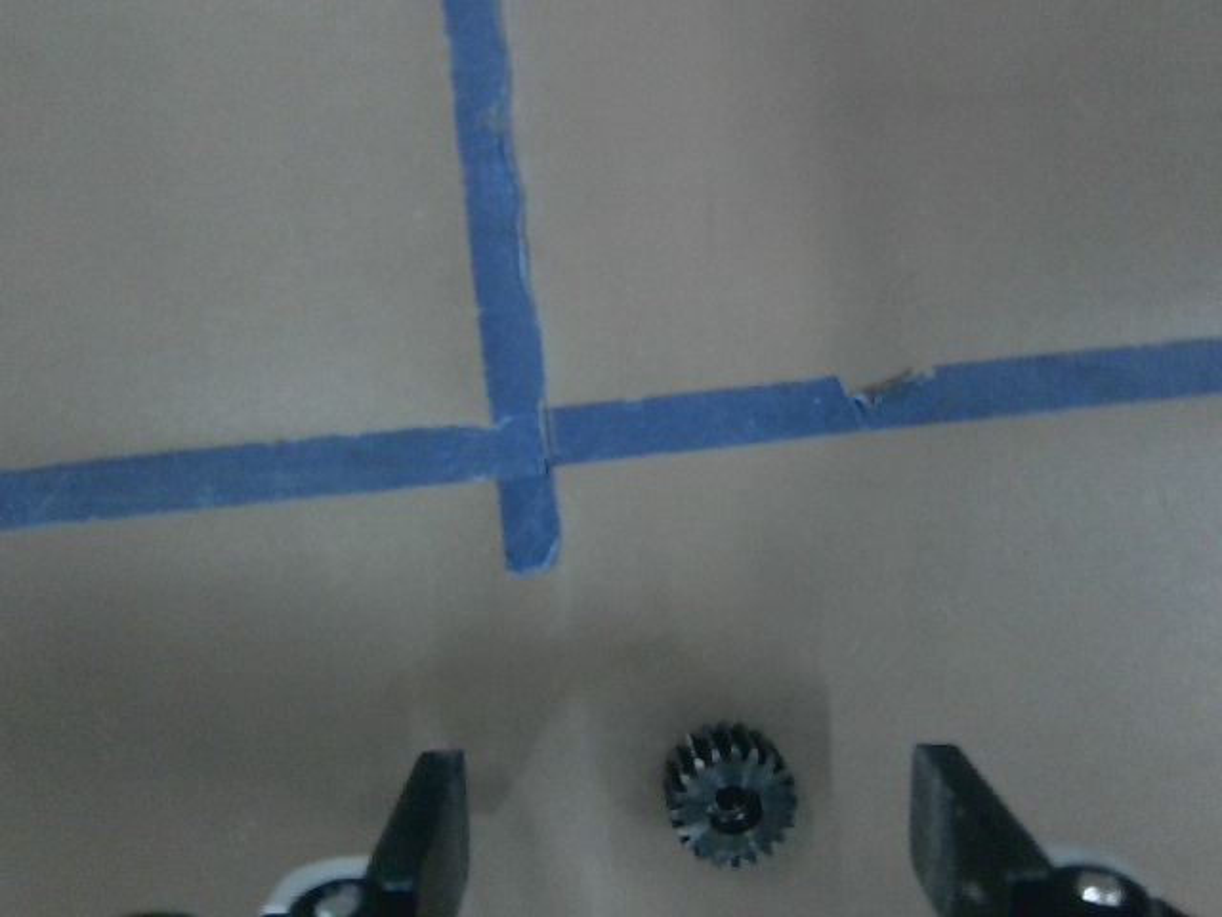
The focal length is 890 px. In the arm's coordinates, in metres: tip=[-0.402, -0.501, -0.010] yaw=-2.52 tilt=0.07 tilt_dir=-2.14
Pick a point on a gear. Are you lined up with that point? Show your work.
Gear: at (728, 784)
Spot straight below the gripper: (684, 779)
Offset right in the image ≈ 0.006 m
Offset up in the image ≈ 0.003 m
Image right, in the arm's axes = (cos(yaw), sin(yaw)) = (cos(-2.52), sin(-2.52)) = (-0.813, -0.582)
Image up, in the arm's axes = (-sin(yaw), cos(yaw)) = (0.582, -0.813)
Move = offset right * image right + offset up * image up = 0.006 * (-0.813, -0.582) + 0.003 * (0.582, -0.813) = (-0.003, -0.006) m
Target = tip + move = (-0.402, -0.501) + (-0.003, -0.006) = (-0.405, -0.507) m
Distance to move = sqrt((-0.003)^2 + (-0.006)^2) = 0.007 m
Lined up (within 0.02 m)? 0.007 < 0.02, so yes
